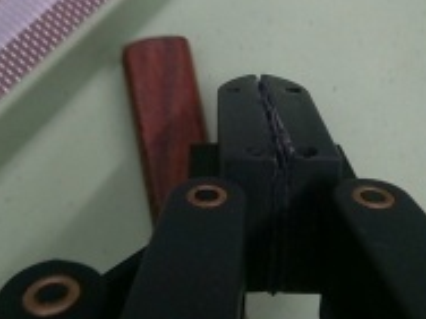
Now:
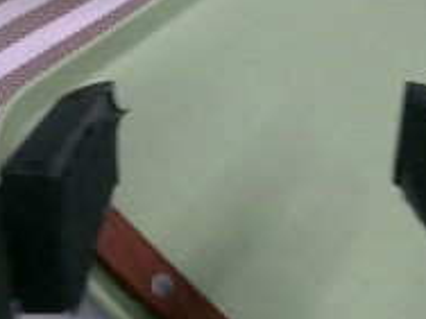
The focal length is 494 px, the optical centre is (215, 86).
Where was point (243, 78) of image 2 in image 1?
hidden
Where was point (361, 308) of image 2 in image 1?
out of view
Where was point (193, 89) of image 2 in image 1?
out of view
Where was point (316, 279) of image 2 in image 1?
out of view
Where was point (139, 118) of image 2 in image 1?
out of view
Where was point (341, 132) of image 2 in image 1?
out of view
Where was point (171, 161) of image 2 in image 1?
out of view
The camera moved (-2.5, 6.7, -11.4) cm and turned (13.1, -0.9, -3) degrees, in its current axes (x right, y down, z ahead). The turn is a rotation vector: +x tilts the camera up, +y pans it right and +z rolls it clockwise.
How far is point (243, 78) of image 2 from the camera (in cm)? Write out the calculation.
In image 1: hidden, so can't triangulate
Depth ≈ 20.5 cm
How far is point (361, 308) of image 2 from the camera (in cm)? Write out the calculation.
In image 1: out of view, so can't triangulate
Depth ≈ 15.5 cm
